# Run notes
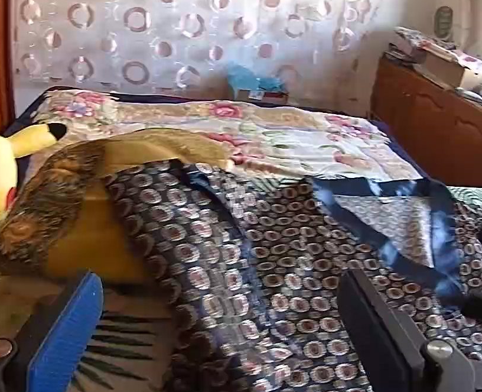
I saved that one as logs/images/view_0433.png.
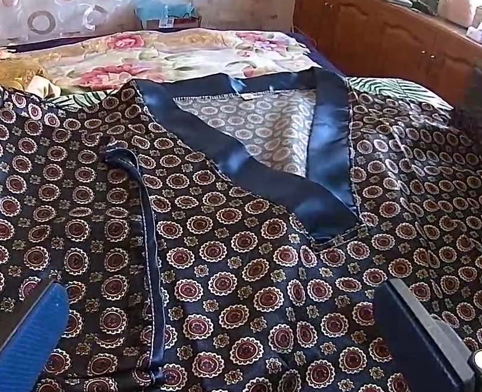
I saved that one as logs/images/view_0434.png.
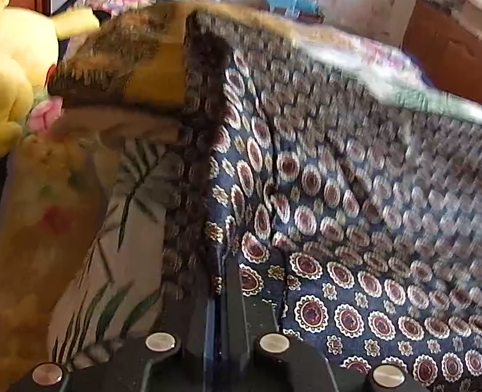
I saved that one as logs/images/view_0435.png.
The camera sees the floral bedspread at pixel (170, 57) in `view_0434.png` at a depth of 1110 millimetres.
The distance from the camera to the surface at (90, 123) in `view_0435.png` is 238 millimetres.
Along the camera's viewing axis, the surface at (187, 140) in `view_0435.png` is 222 millimetres out.
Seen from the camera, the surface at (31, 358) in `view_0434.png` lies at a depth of 77 millimetres.
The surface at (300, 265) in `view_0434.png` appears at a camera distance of 200 millimetres.
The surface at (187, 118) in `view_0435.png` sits 221 millimetres from the camera.
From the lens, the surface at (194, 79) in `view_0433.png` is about 1976 millimetres away.
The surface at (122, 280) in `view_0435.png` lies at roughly 171 millimetres from the camera.
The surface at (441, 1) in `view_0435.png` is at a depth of 1689 millimetres.
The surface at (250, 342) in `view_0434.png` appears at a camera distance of 158 millimetres.
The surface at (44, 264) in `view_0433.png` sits 223 millimetres from the camera.
